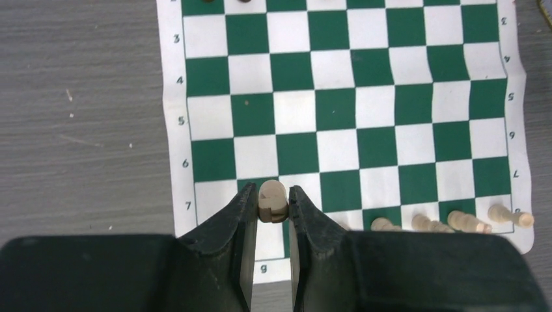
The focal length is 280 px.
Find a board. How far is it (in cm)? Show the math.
Pixel: (338, 117)
Endpoints: (166, 126), (523, 126)
Size in pixels = 523 - 166 = 357 px
Physical size ≈ 33.3 cm
Distance = focal length · physical size / size in pixels = 280 · 33.3 / 357 = 26.1 cm
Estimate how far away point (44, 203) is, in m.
0.236
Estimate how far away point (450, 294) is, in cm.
3.0
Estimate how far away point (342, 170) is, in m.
0.254
